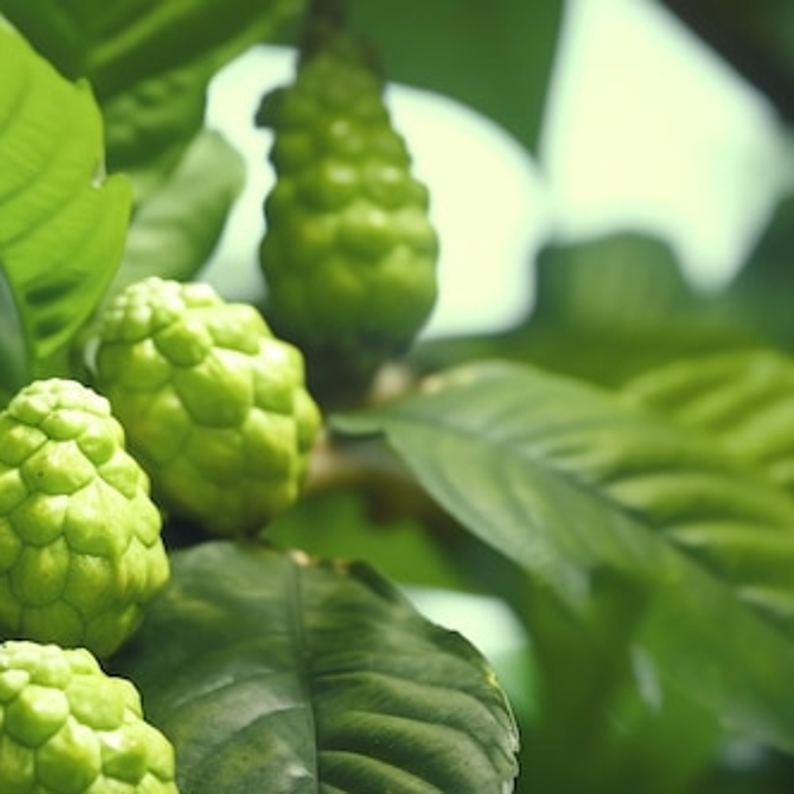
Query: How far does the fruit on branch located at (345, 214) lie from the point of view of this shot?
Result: ~64.6 cm
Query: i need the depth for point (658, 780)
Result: ~87.4 cm
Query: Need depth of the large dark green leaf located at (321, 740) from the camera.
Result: ~54.5 cm
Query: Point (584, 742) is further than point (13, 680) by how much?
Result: ~34.5 cm
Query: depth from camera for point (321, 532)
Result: ~78.3 cm
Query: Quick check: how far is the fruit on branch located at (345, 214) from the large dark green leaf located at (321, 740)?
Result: ~15.1 cm
